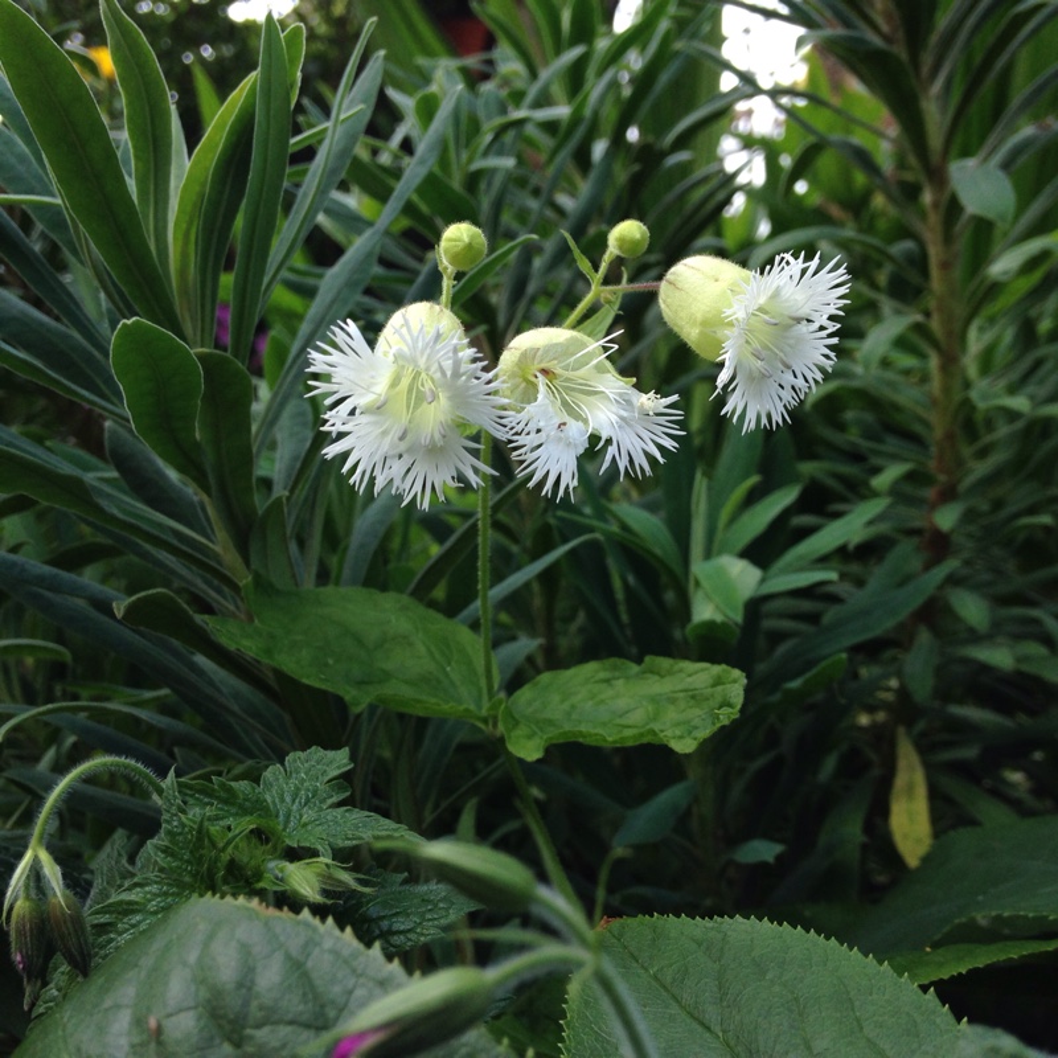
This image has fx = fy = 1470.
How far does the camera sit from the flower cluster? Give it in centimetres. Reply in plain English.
Approximately 26.2 cm.
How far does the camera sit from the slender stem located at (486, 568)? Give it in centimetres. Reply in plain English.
Approximately 26.1 cm.
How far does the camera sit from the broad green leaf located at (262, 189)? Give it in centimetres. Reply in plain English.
Approximately 27.4 cm.
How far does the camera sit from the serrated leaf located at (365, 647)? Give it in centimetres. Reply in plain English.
Approximately 26.4 cm.
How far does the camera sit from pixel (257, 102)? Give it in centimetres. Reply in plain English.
Approximately 26.4 cm.
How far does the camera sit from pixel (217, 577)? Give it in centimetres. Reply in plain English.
Approximately 28.2 cm.
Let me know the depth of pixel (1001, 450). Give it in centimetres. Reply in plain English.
I'd say 40.9 cm.
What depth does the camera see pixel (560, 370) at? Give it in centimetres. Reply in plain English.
About 26.2 cm.
